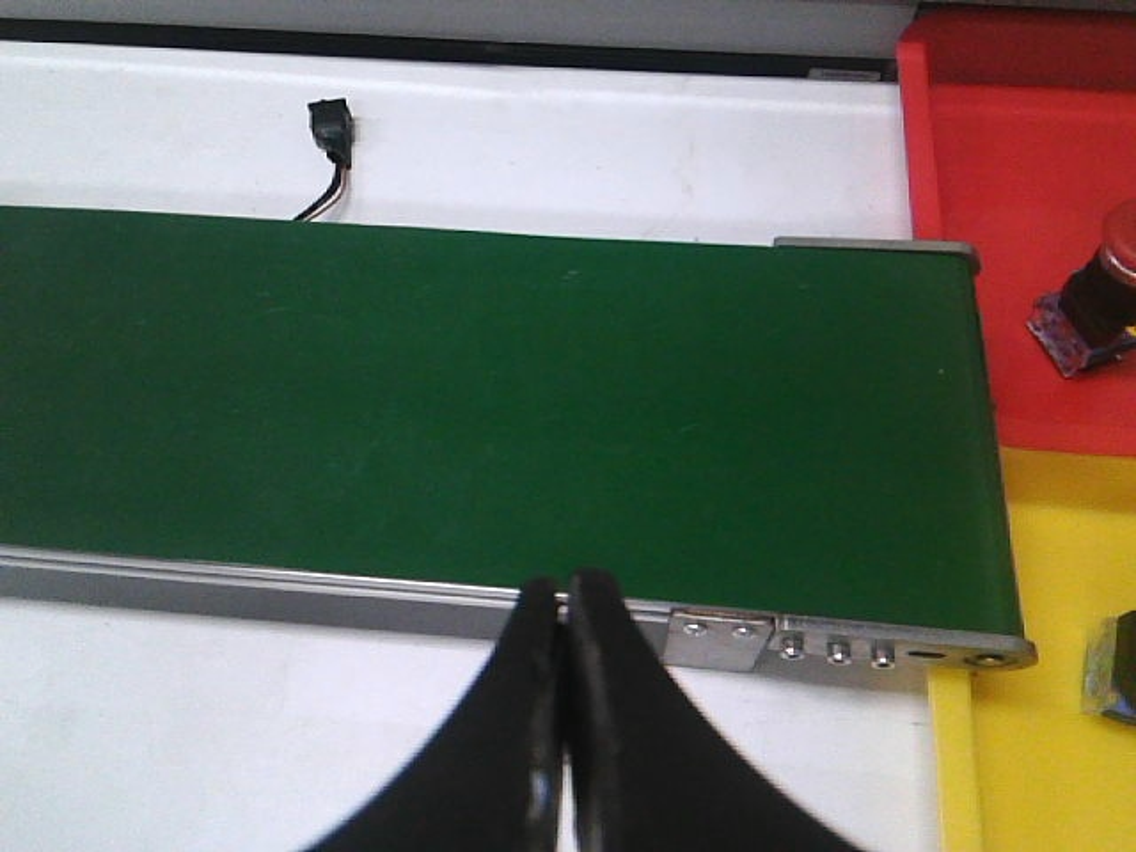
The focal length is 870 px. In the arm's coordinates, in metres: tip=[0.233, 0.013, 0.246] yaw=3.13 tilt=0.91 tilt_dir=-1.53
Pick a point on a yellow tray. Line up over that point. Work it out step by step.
Yellow tray: pixel (1035, 773)
Where the gripper would land: (621, 808)
Gap right in the picture ≈ 0.147 m
Gap up in the picture ≈ 0.017 m
Picture right, in the arm's axes = (cos(yaw), sin(yaw)) = (cos(3.13), sin(3.13)) = (-1.000, 0.012)
Picture up, in the arm's axes = (-sin(yaw), cos(yaw)) = (-0.012, -1.000)
Move = gap right · picture right + gap up · picture up = 0.147 · (-1.000, 0.012) + 0.017 · (-0.012, -1.000) = (-0.147, -0.015) m
Target = tip + move = (0.233, 0.013) + (-0.147, -0.015) = (0.086, -0.002) m
Length of the move = √((-0.147)² + (-0.015)²) = 0.148 m
Lined up already (within 0.02 m)? 0.148 ≥ 0.02, so no
